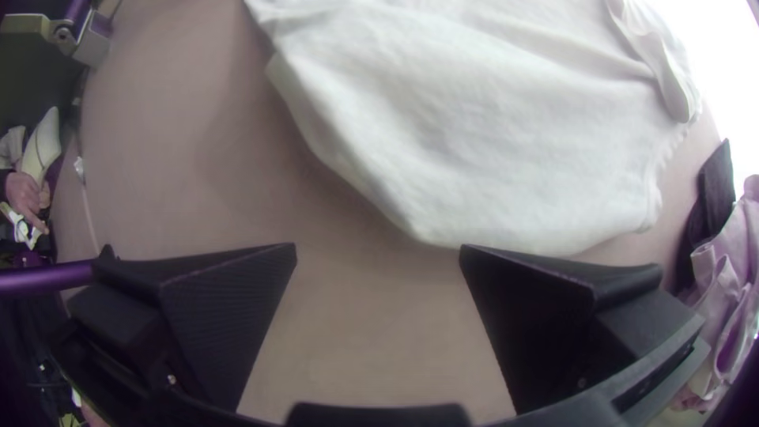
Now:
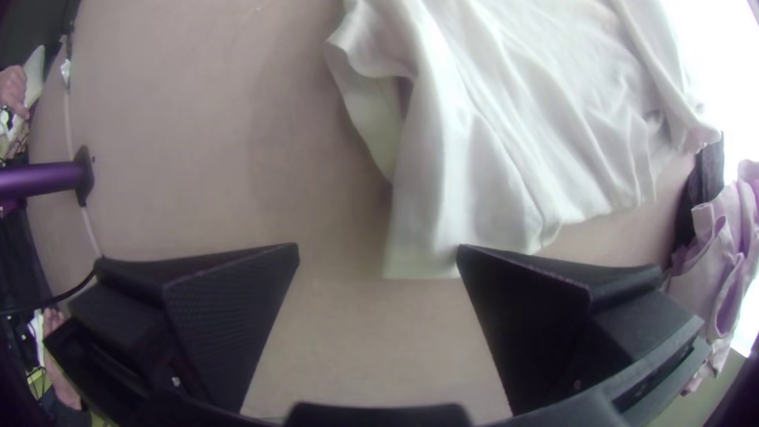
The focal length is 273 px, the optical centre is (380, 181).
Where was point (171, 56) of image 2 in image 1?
[168, 183]
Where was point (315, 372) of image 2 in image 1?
out of view
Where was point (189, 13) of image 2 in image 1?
[175, 141]
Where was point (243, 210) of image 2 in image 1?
hidden
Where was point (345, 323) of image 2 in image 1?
[340, 401]
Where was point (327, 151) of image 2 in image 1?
[305, 278]
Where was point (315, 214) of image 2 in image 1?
[303, 325]
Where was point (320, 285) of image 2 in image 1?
[316, 375]
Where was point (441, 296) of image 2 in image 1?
[417, 382]
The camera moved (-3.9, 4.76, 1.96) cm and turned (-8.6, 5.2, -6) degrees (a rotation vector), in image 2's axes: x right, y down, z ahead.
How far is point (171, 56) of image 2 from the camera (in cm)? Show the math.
Match in image 1: (168, 183)
Lens distortion: too large to triangulate
Depth: about 13.7 cm
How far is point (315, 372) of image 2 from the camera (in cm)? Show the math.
Match in image 1: out of view, so can't triangulate
Depth: about 15.6 cm
